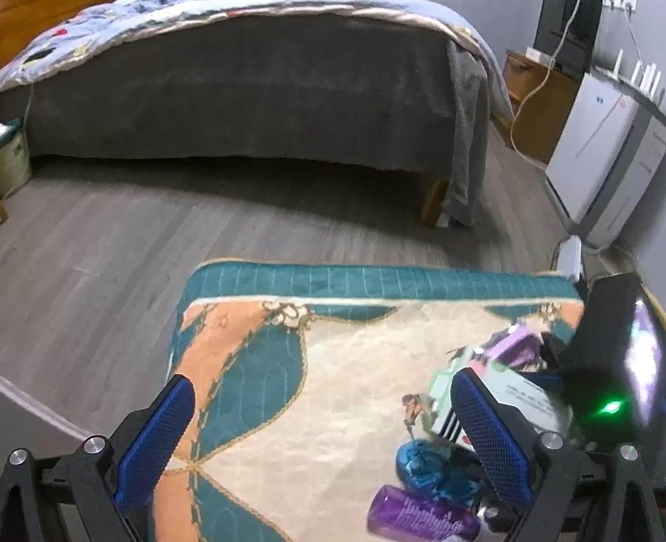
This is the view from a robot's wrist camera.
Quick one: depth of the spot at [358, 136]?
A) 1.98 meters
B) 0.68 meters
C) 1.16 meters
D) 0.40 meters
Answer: B) 0.68 meters
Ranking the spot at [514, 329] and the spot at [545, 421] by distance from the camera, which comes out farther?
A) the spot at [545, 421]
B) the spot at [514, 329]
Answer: B) the spot at [514, 329]
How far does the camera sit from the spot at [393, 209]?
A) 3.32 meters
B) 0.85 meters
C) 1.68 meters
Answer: B) 0.85 meters
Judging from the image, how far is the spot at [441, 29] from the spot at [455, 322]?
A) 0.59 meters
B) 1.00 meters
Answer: A) 0.59 meters
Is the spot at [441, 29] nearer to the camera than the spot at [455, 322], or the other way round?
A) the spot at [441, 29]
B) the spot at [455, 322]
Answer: B) the spot at [455, 322]
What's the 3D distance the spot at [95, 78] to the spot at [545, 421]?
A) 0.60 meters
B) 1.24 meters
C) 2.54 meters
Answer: B) 1.24 meters
